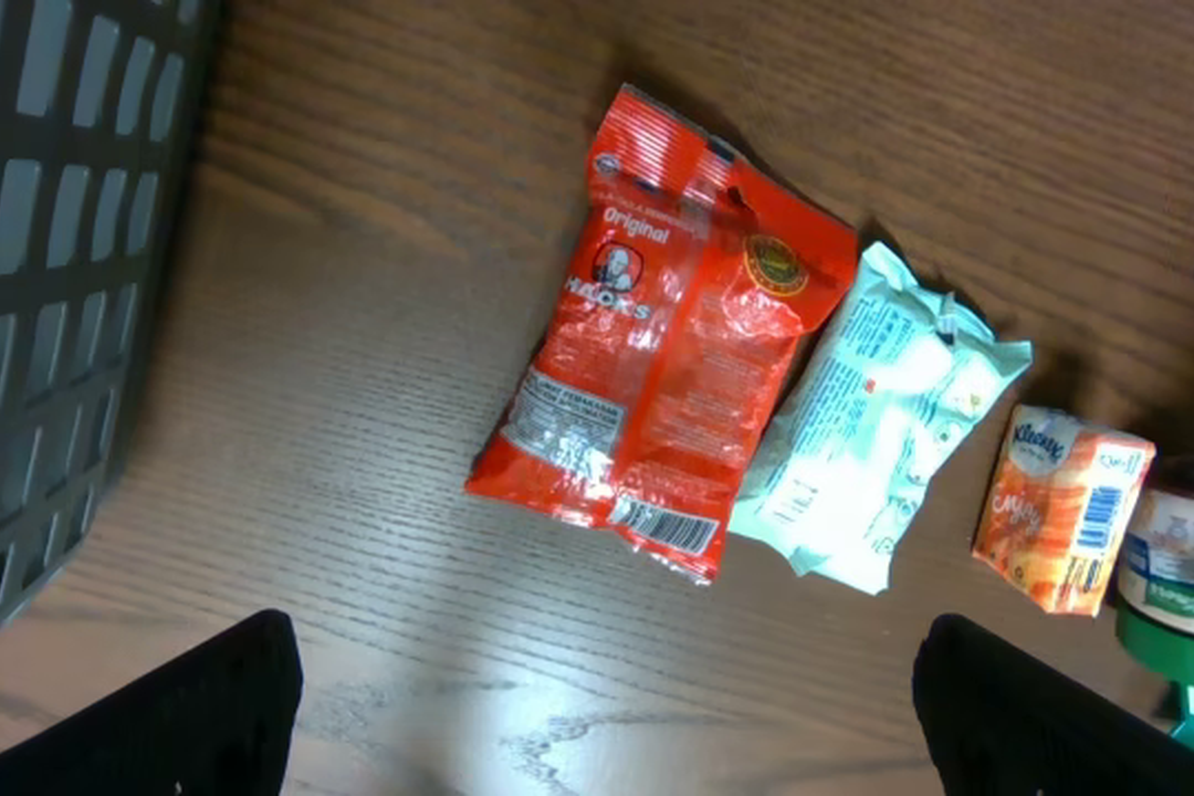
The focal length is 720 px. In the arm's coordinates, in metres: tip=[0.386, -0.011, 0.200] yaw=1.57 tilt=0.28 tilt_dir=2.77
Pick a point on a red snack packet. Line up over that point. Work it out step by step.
Red snack packet: pixel (713, 268)
Spot straight below the gripper: (550, 397)
Offset right in the picture ~ 0.059 m
Offset up in the picture ~ 0.048 m
Picture right, in the arm's axes = (cos(yaw), sin(yaw)) = (cos(1.57), sin(1.57)) = (0.001, 1.000)
Picture up, in the arm's axes = (-sin(yaw), cos(yaw)) = (-1.000, 0.001)
Move = offset right * picture right + offset up * picture up = 0.059 * (0.001, 1.000) + 0.048 * (-1.000, 0.001) = (-0.048, 0.059) m
Target = tip + move = (0.386, -0.011) + (-0.048, 0.059) = (0.338, 0.048) m
Distance to move = sqrt((-0.048)**2 + 0.059**2) = 0.076 m
Lined up to begin with (within 0.02 m)? 0.076 >= 0.02, so no
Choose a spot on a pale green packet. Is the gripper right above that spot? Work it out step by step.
Pale green packet: pixel (909, 376)
Spot straight below the gripper: (550, 397)
Offset right in the picture ~ 0.142 m
Offset up in the picture ~ 0.007 m
Picture right, in the arm's axes = (cos(yaw), sin(yaw)) = (cos(1.57), sin(1.57)) = (0.001, 1.000)
Picture up, in the arm's axes = (-sin(yaw), cos(yaw)) = (-1.000, 0.001)
Move = offset right * picture right + offset up * picture up = 0.142 * (0.001, 1.000) + 0.007 * (-1.000, 0.001) = (-0.007, 0.142) m
Target = tip + move = (0.386, -0.011) + (-0.007, 0.142) = (0.379, 0.131) m
Distance to move = sqrt((-0.007)**2 + 0.142**2) = 0.142 m
Lined up (within 0.02 m)? 0.142 >= 0.02, so no
